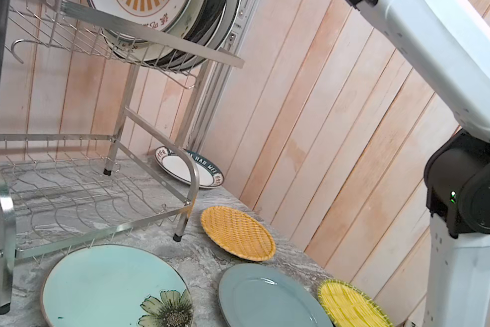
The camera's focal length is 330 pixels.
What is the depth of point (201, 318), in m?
0.510
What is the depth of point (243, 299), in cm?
57.4
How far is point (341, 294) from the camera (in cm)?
71.3
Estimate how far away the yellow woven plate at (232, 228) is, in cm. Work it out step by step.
Real size: about 17.5 cm
Edge pixels: (203, 210), (272, 256)
Size in the image = sqrt((272 - 203)^2 + (256 - 210)^2) = 83 px
Distance from the camera = focal length * real size / size in the image = 330 * 17.5 / 83 = 69.6 cm
